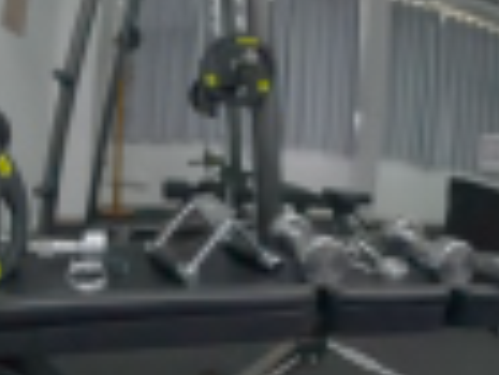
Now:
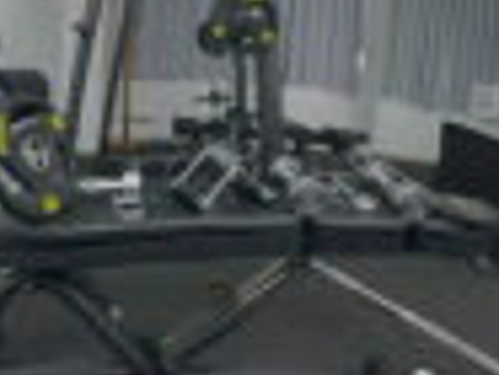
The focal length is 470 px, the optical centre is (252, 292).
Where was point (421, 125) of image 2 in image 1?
[423, 186]
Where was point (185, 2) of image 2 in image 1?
[177, 60]
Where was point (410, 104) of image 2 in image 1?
[411, 164]
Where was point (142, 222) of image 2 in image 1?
[104, 296]
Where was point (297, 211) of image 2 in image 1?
[310, 280]
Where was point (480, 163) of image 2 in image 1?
[496, 219]
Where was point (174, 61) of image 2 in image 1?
[167, 123]
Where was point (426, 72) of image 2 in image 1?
[426, 129]
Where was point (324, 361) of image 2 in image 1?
out of view
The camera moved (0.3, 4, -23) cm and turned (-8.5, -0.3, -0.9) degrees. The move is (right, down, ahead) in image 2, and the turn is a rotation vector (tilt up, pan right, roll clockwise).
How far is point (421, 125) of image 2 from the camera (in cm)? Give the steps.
Same point in image 1: (423, 186)
Lens distortion: too large to triangulate
Estimated depth ≈ 473.1 cm
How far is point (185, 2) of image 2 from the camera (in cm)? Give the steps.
Same point in image 1: (177, 60)
Lens distortion: too large to triangulate
Estimated depth ≈ 377.6 cm
